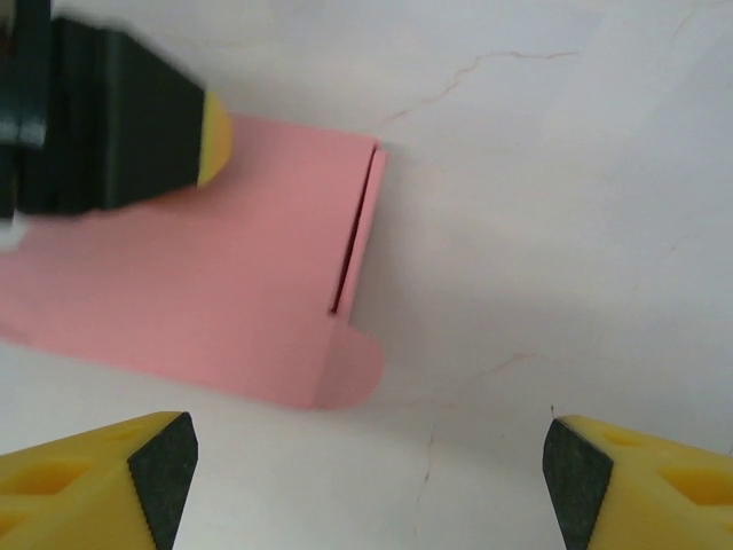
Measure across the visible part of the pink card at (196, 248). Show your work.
Physical size: about 14.6 cm
Edge pixels: (31, 222), (356, 275)
Size in the image = sqrt((356 - 31)^2 + (275 - 222)^2) = 329 px
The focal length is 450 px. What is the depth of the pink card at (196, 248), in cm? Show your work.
Depth = focal length * physical size / size in the image = 450 * 14.6 / 329 = 20.0 cm
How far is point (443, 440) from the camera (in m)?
0.22
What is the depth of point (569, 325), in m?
0.24
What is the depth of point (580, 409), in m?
0.22
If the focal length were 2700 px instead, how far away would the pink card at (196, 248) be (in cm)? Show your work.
Depth = focal length * physical size / size in the image = 2700 * 14.6 / 329 = 119.8 cm
